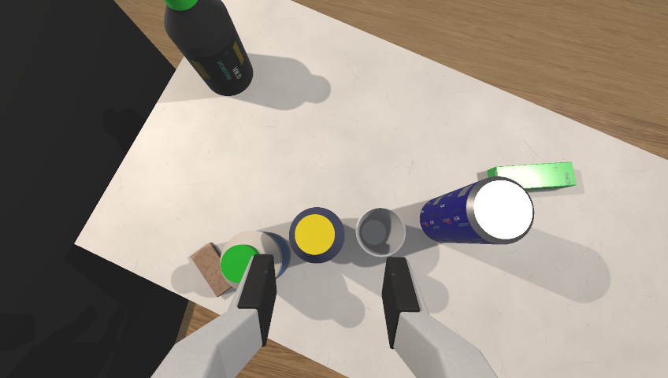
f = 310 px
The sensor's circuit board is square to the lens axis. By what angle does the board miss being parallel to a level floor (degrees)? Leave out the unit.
9
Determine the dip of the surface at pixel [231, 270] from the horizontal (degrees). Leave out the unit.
0
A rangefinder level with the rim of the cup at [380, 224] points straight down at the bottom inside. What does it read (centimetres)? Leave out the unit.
4.9
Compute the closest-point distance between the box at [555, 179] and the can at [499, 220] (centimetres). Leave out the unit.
4.3
